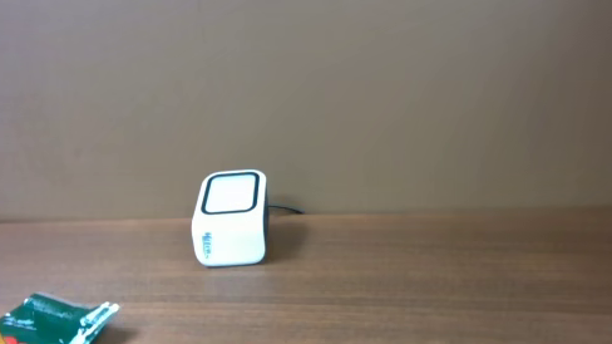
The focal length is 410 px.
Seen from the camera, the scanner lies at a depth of 49.8 cm.
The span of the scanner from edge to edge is 9.4 cm.
